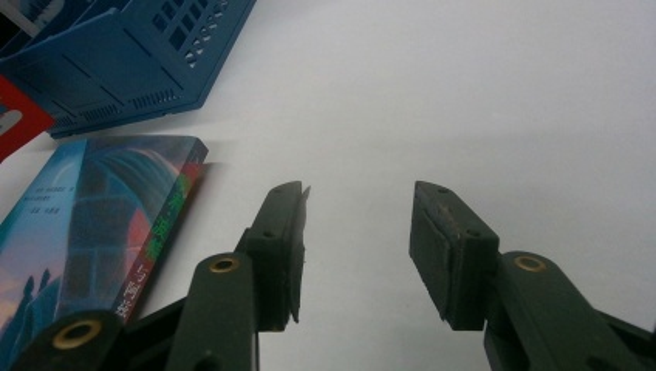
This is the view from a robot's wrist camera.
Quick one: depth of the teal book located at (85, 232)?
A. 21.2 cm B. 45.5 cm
A.
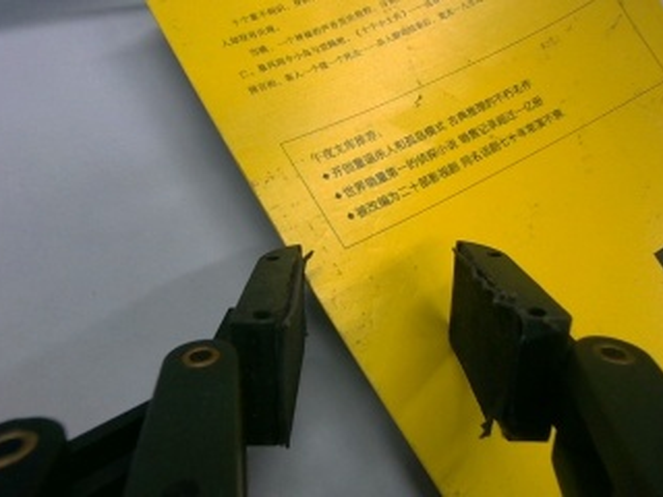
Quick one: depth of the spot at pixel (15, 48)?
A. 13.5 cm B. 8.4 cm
A.
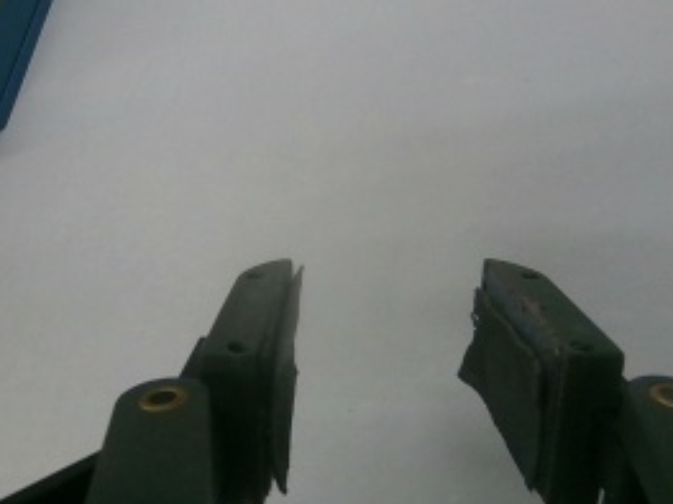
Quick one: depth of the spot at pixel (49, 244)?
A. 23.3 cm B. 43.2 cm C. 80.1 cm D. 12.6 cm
A.
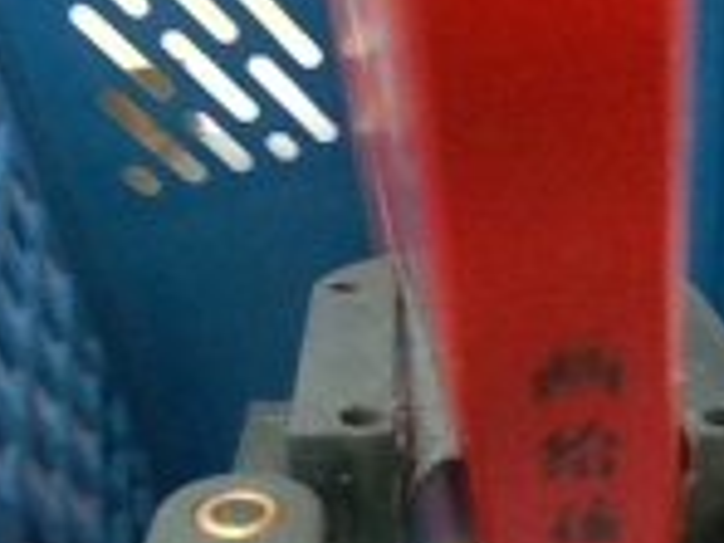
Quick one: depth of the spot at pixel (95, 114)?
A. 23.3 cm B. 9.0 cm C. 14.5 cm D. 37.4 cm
A.
